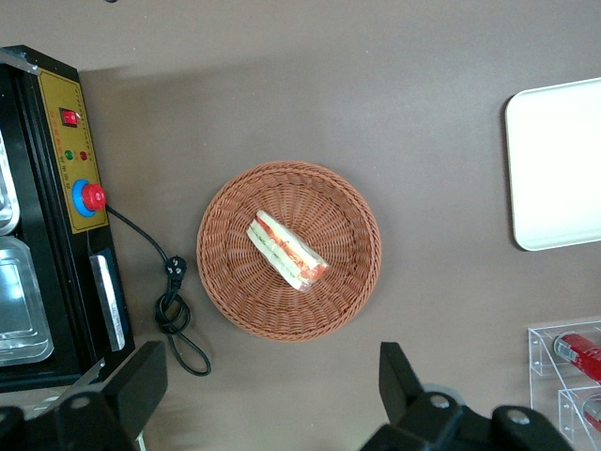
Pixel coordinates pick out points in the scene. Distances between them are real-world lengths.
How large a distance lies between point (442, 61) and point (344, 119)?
181mm

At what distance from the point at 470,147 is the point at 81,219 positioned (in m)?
0.620

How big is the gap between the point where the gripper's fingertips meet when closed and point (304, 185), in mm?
448

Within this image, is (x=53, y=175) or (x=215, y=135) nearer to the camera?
(x=53, y=175)

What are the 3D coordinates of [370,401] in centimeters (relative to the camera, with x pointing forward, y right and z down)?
(67.5, 12.5, 31.9)

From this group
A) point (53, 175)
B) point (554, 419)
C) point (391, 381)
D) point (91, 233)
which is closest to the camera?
point (391, 381)

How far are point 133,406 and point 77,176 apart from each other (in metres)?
0.529

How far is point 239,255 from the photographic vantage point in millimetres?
623

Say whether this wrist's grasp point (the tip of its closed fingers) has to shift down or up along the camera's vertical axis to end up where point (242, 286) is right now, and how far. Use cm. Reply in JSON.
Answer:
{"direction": "down", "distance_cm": 4.4}

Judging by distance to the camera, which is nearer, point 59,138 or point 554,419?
point 59,138

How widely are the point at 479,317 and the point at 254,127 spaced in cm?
51.3

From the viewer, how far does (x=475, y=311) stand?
0.644 meters

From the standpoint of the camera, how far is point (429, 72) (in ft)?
1.913

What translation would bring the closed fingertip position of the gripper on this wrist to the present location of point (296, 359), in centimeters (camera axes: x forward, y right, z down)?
(50.0, 0.0, 18.3)

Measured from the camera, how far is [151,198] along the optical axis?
0.620 meters

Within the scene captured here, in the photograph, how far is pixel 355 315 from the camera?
59.3cm

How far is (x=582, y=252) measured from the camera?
0.625 metres

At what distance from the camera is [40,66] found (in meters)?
0.488

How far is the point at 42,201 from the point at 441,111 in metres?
0.602

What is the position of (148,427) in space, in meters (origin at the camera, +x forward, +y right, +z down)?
(0.691, -0.295, 0.375)

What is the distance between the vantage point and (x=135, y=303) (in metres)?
0.651

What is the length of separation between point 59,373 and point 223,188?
35.4 cm

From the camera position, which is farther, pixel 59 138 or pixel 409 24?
pixel 409 24

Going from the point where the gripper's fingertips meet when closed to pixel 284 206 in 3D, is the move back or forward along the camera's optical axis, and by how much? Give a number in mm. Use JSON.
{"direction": "forward", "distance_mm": 441}

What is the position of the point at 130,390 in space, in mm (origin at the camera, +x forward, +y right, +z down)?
(117, -56, 52)

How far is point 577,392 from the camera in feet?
2.178

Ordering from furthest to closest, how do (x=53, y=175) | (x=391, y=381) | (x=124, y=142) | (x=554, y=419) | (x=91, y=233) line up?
1. (x=554, y=419)
2. (x=124, y=142)
3. (x=91, y=233)
4. (x=53, y=175)
5. (x=391, y=381)
